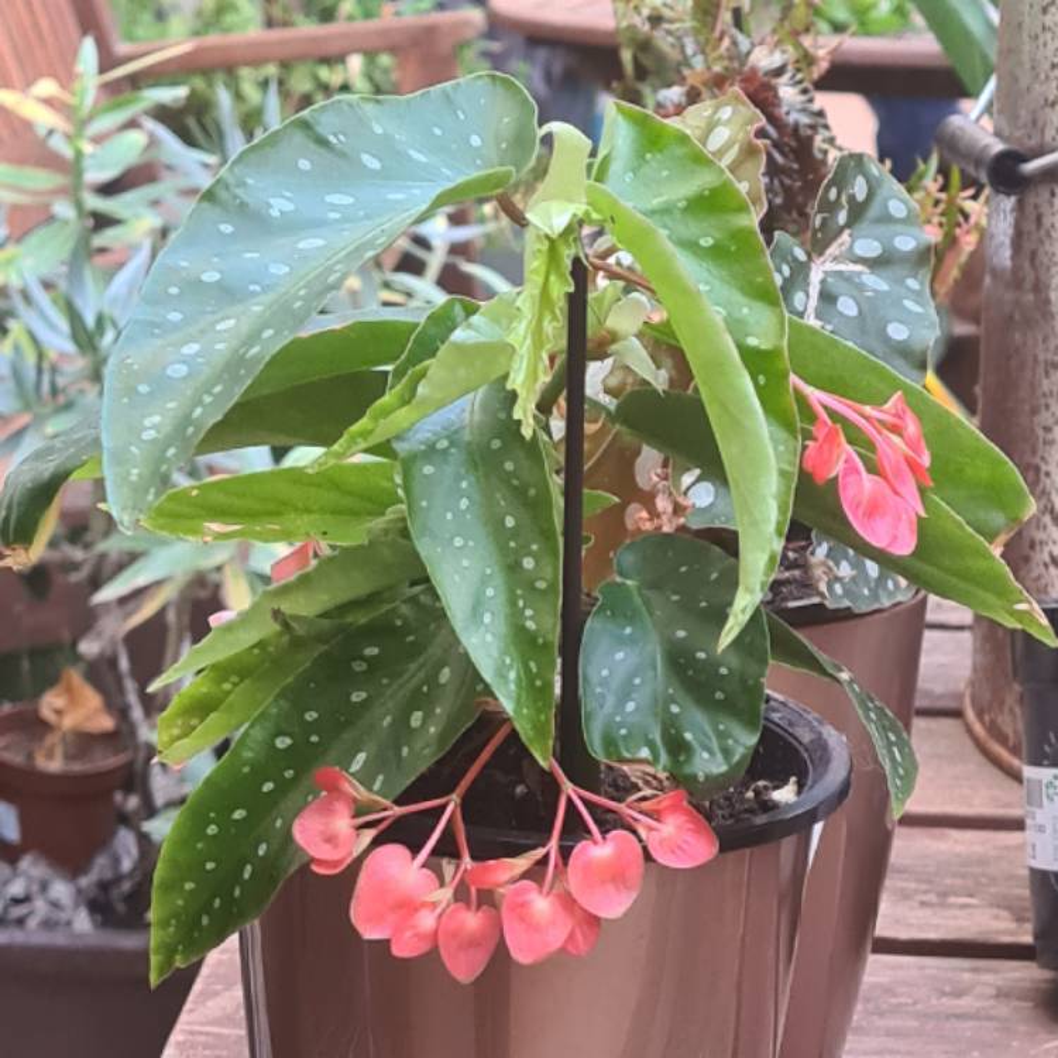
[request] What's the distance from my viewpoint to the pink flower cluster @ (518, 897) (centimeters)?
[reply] In camera coordinates, the pink flower cluster @ (518, 897) has a depth of 70.0 cm.
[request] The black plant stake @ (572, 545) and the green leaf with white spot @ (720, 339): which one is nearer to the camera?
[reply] Looking at the black plant stake @ (572, 545) and the green leaf with white spot @ (720, 339), what sits nearer the lens is the green leaf with white spot.
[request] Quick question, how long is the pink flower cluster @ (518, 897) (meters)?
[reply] The true length of the pink flower cluster @ (518, 897), not its pixel size, is 0.118 m.
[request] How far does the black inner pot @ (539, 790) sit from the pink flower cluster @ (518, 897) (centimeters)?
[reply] Measured point to point, the pink flower cluster @ (518, 897) and the black inner pot @ (539, 790) are 10.5 cm apart.
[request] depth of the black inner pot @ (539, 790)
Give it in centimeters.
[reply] The black inner pot @ (539, 790) has a depth from the camera of 80.2 cm.
